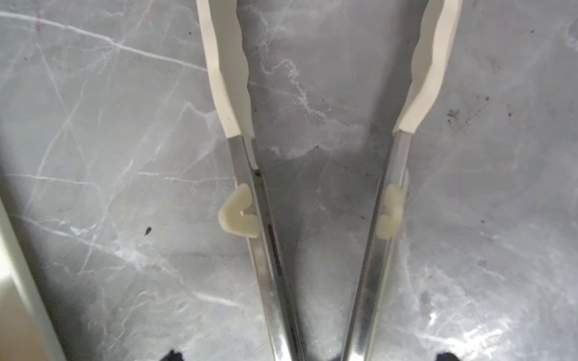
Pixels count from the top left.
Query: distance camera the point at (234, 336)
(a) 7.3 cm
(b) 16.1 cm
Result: b
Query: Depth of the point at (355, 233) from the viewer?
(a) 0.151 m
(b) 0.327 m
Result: a
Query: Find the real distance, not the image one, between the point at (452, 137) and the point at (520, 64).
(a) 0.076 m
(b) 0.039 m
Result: b
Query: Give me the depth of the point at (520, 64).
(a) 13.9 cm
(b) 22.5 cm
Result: a
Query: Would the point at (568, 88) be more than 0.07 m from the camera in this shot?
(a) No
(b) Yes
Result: b
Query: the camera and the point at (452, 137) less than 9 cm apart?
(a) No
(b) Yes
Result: a
